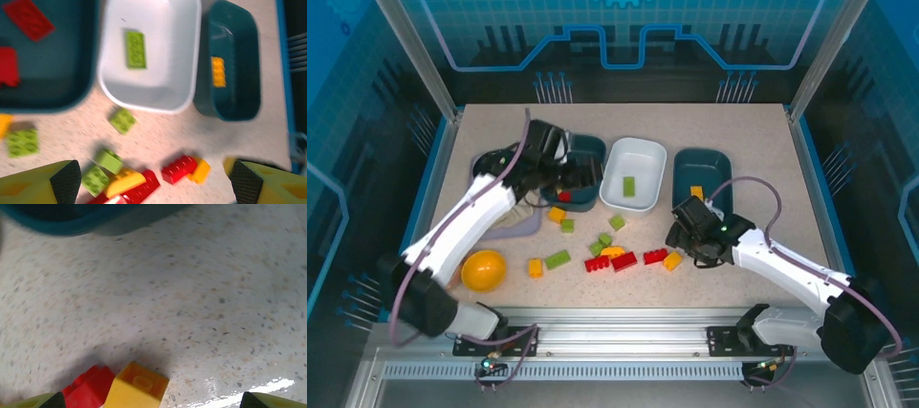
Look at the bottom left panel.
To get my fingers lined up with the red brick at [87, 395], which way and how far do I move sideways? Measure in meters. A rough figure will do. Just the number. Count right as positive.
-0.04
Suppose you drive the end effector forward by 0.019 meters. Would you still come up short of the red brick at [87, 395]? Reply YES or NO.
YES
